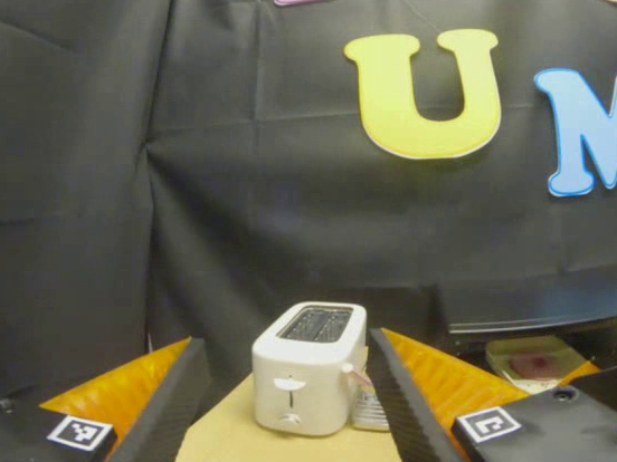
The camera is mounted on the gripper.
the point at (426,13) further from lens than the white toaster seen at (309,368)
Yes
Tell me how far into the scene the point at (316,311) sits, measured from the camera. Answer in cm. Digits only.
57.6
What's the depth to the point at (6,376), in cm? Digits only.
40.7
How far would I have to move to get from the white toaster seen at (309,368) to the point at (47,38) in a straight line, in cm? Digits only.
80.2
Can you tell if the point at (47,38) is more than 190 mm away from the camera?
Yes
